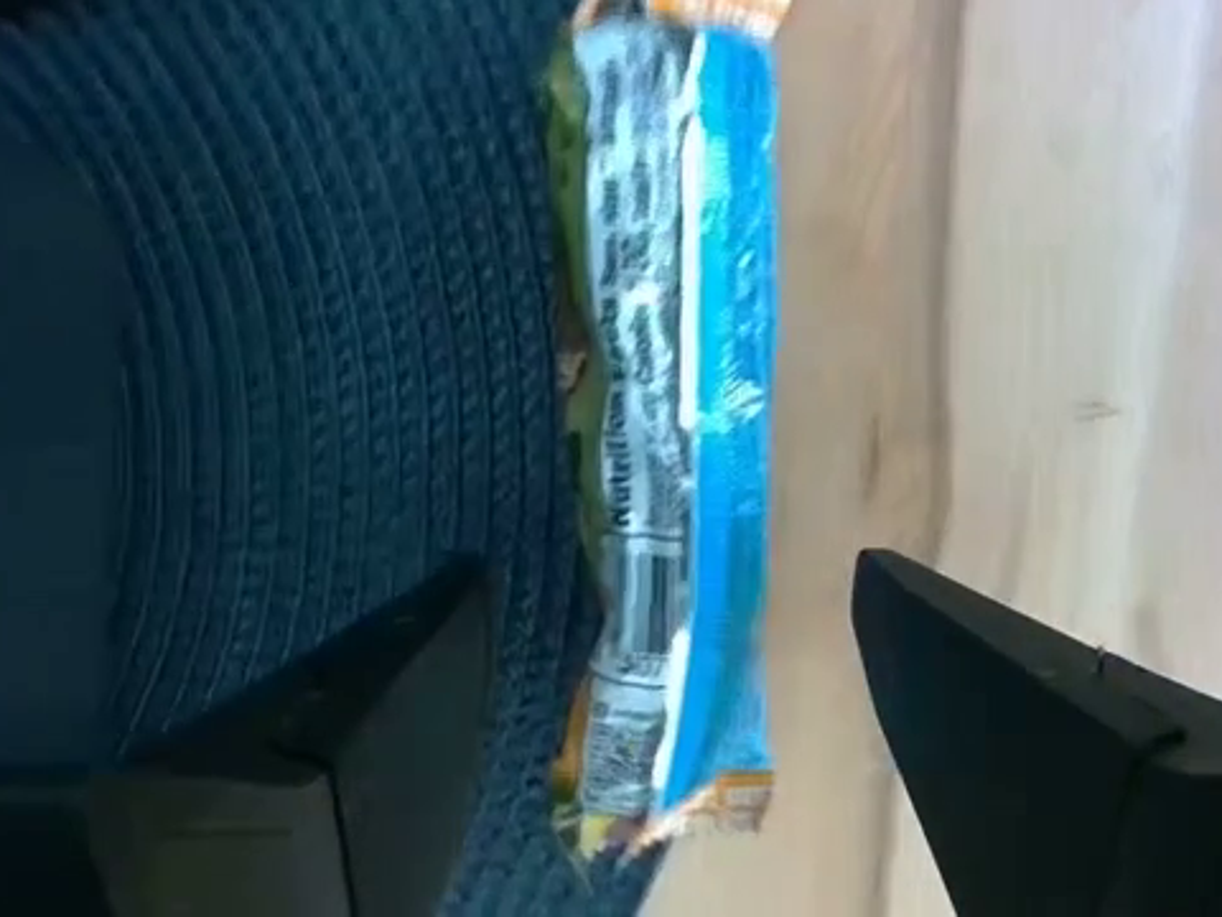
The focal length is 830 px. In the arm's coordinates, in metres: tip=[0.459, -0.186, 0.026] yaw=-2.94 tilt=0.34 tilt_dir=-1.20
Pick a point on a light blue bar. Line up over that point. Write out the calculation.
Light blue bar: at (675, 434)
Spot straight below the gripper: (694, 594)
Error right in the image ~ -0.003 m
Error up in the image ~ 0.022 m
Image right, in the arm's axes = (cos(yaw), sin(yaw)) = (cos(-2.94), sin(-2.94)) = (-0.980, -0.200)
Image up, in the arm's axes = (-sin(yaw), cos(yaw)) = (0.200, -0.980)
Move = error right * image right + error up * image up = -0.003 * (-0.980, -0.200) + 0.022 * (0.200, -0.980) = (0.007, -0.021) m
Target = tip + move = (0.459, -0.186) + (0.007, -0.021) = (0.466, -0.207) m
Length of the move = sqrt(0.007**2 + (-0.021)**2) = 0.022 m
Lined up to begin with (within 0.02 m)? 0.022 >= 0.02, so no
